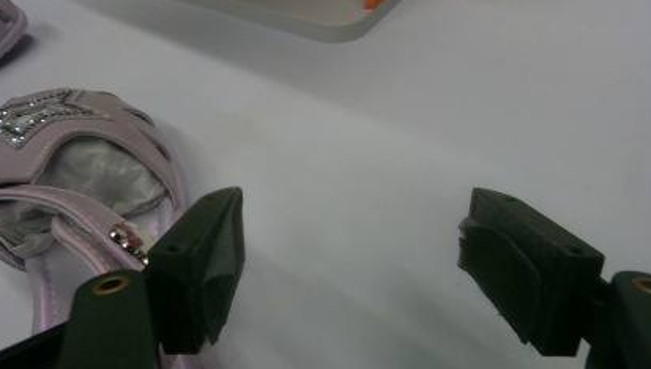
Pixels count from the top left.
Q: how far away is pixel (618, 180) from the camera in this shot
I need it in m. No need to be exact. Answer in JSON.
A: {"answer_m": 0.15}
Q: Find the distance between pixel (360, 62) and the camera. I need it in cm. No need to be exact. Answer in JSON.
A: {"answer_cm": 22}
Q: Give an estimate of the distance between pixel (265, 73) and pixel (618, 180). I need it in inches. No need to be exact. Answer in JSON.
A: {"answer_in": 8}
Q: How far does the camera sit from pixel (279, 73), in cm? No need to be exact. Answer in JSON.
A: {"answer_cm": 22}
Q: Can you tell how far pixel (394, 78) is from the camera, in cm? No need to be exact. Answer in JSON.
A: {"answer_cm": 20}
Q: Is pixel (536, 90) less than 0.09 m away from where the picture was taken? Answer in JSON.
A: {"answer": false}
